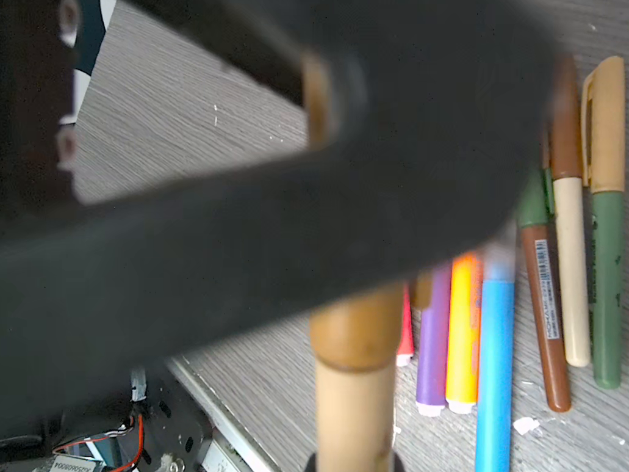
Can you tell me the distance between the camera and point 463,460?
202mm

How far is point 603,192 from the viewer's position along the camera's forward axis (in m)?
0.17

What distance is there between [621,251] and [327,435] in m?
0.17

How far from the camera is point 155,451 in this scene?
0.32 metres

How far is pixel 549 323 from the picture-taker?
0.18 m

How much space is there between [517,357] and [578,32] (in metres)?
0.15

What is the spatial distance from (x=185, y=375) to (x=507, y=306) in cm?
24.7

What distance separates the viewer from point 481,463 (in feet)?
0.61

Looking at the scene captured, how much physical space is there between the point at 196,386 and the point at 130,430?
70 mm

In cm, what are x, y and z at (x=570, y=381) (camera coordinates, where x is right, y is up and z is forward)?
(11.8, -6.3, 17.8)

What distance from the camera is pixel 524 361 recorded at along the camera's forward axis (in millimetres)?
190

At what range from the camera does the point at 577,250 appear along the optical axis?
6.86 inches

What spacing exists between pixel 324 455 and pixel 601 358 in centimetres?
16.4

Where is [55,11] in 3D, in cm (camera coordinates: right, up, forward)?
(-4.5, 3.7, 7.7)

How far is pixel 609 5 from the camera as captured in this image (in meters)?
0.18

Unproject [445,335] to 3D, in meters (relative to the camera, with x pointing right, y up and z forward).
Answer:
(0.067, -0.048, 0.204)

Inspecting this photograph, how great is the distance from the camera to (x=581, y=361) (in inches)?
6.68

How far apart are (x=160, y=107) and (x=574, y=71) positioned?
0.34 meters
